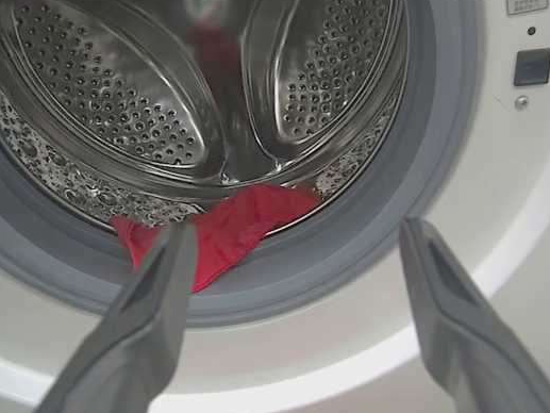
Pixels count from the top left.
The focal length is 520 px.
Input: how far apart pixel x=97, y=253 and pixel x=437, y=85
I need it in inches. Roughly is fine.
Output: 9 inches
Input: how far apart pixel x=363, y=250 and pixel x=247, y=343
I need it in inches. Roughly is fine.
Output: 4 inches
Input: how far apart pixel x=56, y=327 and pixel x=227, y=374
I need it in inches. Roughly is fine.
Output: 4 inches
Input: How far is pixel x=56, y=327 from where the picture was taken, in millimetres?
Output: 330 millimetres
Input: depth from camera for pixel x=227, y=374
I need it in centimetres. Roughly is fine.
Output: 35 centimetres
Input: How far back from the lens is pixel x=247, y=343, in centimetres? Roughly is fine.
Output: 34 centimetres
